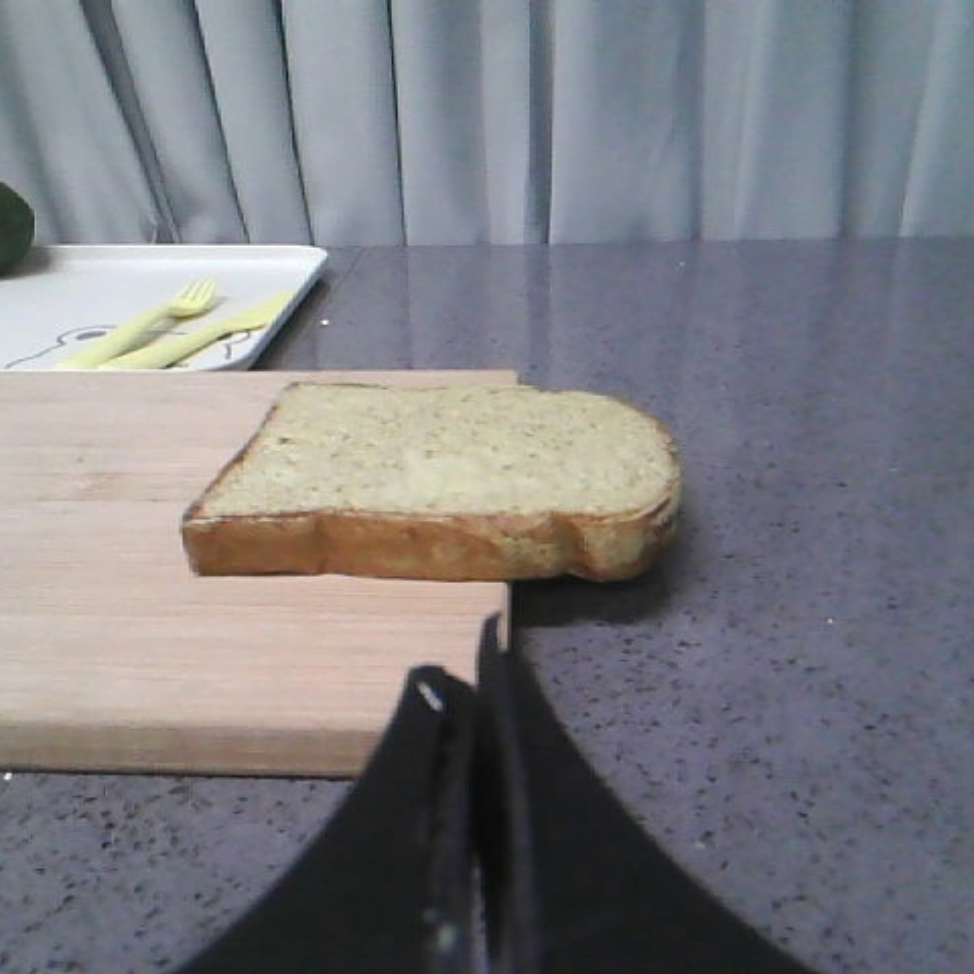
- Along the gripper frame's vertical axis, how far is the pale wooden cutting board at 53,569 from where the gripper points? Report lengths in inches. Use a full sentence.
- The TCP, moving up or down in gripper coordinates to center on the pale wooden cutting board at 53,569, needs to go 2.4 inches down.
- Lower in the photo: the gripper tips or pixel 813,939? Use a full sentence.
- Pixel 813,939 is lower in the photo.
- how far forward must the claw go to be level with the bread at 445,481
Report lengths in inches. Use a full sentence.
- The along-axis distance from the fingertips to the bread at 445,481 works out to 7.0 inches.
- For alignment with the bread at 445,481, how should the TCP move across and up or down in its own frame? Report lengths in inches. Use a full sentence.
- The alignment correction needed for the bread at 445,481 in the gripper's frame is 0.3 inches to the left and 1.5 inches down.
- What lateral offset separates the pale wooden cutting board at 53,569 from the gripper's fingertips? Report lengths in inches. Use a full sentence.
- The side offset from the fingertips to the pale wooden cutting board at 53,569 works out to 4.7 inches to the left.
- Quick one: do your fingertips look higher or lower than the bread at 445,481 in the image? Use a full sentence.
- In the image, the fingertips appear lower than the bread at 445,481.
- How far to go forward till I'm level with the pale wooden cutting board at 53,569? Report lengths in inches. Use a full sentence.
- Only counting the approach direction, the pale wooden cutting board at 53,569 is forward of the fingertip plane by 6.5 inches.
